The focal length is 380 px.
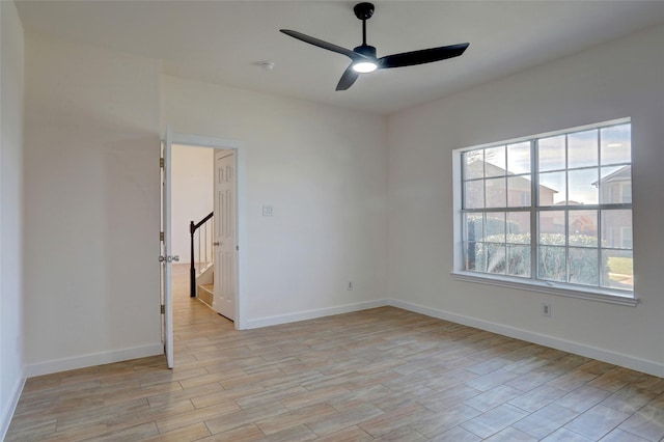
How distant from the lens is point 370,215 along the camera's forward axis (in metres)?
5.49

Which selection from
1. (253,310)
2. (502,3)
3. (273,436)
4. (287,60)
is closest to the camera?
(273,436)

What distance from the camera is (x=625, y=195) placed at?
329 cm

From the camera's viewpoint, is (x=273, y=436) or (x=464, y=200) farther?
(x=464, y=200)

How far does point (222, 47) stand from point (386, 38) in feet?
4.67

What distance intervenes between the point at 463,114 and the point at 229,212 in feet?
10.1

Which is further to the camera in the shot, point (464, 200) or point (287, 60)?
point (464, 200)

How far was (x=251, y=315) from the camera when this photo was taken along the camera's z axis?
445 centimetres

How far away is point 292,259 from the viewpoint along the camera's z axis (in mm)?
4758

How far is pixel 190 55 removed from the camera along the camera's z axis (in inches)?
137

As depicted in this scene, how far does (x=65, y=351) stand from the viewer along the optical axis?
126 inches

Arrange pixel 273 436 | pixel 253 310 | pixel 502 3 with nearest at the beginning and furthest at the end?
pixel 273 436 → pixel 502 3 → pixel 253 310

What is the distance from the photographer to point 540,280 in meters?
3.90

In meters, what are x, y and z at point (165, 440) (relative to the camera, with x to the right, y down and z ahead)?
(-0.95, 1.25, 2.17)

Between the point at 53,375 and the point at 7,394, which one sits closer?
the point at 7,394

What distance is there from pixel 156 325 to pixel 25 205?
146 cm

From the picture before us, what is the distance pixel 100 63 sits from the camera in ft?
11.1

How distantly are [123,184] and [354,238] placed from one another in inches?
115

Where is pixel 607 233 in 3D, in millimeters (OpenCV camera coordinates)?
(2465, 116, 3408)

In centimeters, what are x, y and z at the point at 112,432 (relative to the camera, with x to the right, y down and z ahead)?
(-131, 126, 227)

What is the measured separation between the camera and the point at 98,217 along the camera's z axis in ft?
11.0

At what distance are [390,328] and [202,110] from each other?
3228 mm

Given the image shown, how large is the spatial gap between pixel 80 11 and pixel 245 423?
3.08 meters
